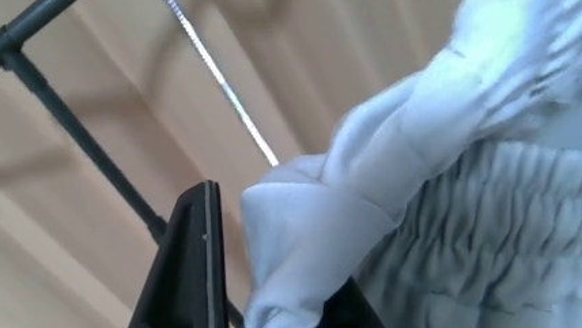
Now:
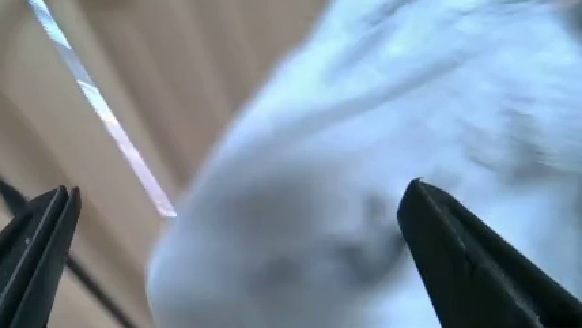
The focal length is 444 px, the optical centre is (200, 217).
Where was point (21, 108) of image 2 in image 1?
[175, 139]
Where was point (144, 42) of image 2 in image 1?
[300, 63]
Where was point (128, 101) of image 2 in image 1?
[281, 126]
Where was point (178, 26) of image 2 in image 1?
[338, 41]
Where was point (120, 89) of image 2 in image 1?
[273, 114]
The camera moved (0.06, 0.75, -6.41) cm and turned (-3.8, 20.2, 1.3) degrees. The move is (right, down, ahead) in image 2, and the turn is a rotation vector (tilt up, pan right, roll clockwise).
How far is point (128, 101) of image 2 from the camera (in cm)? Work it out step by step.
Match in image 1: (281, 126)
Lens distortion: small
Corrected for the turn = (281, 126) rotated by (3.8, -20.2, -1.3) degrees = (120, 95)
Parallax in x = 120 - 128 = -8 px, too small to triangulate
Depth ≈ 74.3 cm
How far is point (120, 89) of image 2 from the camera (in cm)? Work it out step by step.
Match in image 1: (273, 114)
Lens distortion: small
Corrected for the turn = (273, 114) rotated by (3.8, -20.2, -1.3) degrees = (112, 82)
Parallax in x = 112 - 120 = -8 px, too small to triangulate
Depth ≈ 72.0 cm
